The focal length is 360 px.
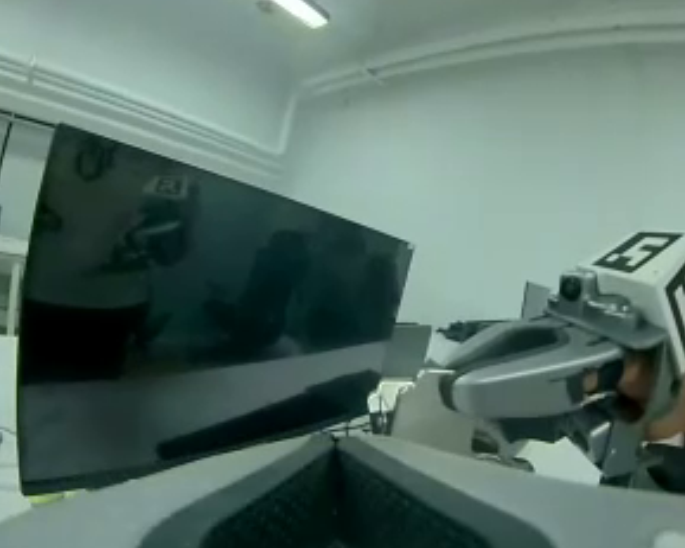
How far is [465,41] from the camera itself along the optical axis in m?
2.31

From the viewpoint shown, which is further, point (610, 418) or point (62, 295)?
point (62, 295)

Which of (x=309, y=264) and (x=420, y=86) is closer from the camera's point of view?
(x=309, y=264)

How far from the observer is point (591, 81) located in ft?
6.51

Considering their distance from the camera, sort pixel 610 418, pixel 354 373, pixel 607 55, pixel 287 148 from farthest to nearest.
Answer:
pixel 287 148 → pixel 607 55 → pixel 354 373 → pixel 610 418

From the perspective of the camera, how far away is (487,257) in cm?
244.4

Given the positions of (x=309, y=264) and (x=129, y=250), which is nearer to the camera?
(x=129, y=250)

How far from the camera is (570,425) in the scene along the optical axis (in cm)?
21.2

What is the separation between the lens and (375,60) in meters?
2.90

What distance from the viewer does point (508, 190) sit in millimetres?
2371

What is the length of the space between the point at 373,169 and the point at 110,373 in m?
3.13

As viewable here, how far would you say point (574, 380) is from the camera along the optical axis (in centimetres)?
17.3

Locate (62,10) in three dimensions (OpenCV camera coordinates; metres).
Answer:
(-2.317, -2.177, 2.059)

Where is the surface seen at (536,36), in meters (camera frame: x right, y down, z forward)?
(1.343, -1.612, 1.999)

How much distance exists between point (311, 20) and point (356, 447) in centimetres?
297.7

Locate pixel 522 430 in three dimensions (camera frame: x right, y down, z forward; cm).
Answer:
(12.2, 10.6, 21.8)

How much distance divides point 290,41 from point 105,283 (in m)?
4.07

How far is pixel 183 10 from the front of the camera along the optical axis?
9.084ft

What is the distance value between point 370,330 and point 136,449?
43.9 cm

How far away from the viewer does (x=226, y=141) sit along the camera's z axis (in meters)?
3.36

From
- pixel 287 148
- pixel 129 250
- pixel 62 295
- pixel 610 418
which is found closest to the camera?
pixel 610 418

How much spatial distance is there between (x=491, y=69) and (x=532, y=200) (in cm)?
114.2

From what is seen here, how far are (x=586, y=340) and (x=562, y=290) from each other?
0.06m
